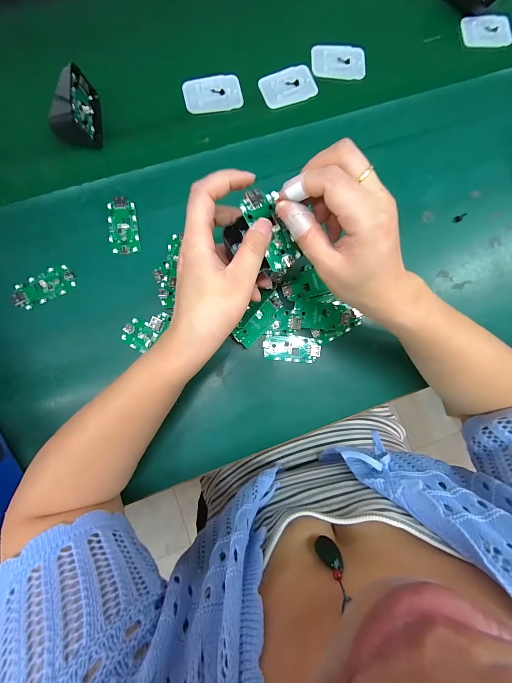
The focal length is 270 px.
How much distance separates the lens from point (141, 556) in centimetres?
21.1

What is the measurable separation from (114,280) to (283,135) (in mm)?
263

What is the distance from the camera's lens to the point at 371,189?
0.563 ft

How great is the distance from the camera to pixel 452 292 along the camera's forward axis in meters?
0.332

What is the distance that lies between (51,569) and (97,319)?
0.698ft

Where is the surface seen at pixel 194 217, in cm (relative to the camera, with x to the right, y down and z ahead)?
(-4.2, -8.4, 18.5)

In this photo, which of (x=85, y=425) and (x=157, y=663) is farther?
(x=85, y=425)

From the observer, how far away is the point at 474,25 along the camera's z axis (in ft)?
1.212

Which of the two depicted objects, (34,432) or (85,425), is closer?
(85,425)

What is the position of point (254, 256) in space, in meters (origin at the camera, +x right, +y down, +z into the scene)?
(-0.001, -0.061, 0.194)

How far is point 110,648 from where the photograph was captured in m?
0.146

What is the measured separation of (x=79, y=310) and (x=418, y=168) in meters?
0.436

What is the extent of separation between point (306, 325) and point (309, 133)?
0.238m

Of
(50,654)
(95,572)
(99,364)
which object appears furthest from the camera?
(99,364)

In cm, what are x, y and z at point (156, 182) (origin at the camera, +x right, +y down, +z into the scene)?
(-11.6, -18.6, 31.9)

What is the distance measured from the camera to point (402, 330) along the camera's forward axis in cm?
22.2

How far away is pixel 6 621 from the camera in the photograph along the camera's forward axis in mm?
160

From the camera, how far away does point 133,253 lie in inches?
12.04

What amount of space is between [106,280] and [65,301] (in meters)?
0.049

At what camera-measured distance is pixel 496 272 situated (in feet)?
1.116

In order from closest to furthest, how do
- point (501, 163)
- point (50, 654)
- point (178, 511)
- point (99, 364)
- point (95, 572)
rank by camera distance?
point (50, 654)
point (95, 572)
point (99, 364)
point (501, 163)
point (178, 511)

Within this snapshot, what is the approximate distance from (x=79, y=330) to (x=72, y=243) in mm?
98

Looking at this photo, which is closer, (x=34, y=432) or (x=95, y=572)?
(x=95, y=572)
